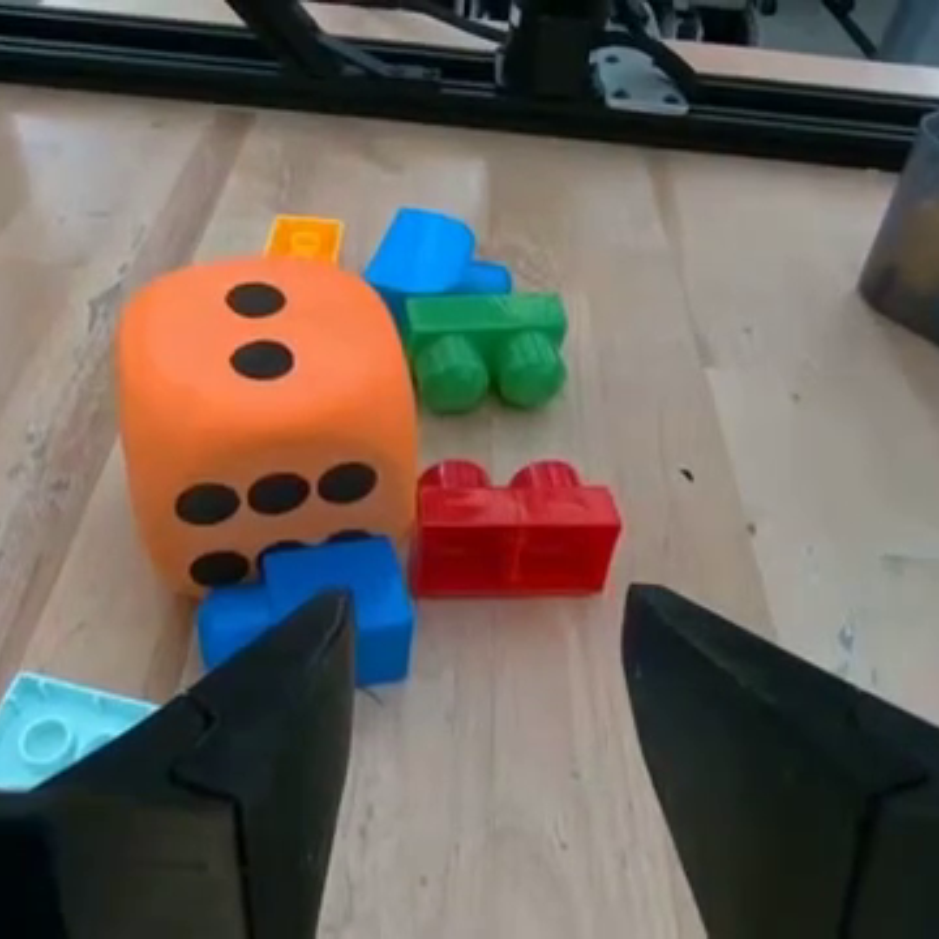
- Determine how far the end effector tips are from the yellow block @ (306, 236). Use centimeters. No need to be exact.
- Approx. 30 centimeters.
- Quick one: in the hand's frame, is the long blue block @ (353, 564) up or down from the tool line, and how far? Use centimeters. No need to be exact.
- 5 centimeters down.
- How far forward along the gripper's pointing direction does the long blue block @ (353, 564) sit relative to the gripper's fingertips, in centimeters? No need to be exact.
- Approx. 12 centimeters.
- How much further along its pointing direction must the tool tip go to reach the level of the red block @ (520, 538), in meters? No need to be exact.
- Approx. 0.14 meters.
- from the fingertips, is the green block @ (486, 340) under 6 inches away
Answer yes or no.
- No.
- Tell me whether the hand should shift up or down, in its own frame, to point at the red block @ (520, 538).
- Down.
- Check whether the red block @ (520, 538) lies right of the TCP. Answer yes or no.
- Yes.
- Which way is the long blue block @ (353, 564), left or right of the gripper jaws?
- Left.
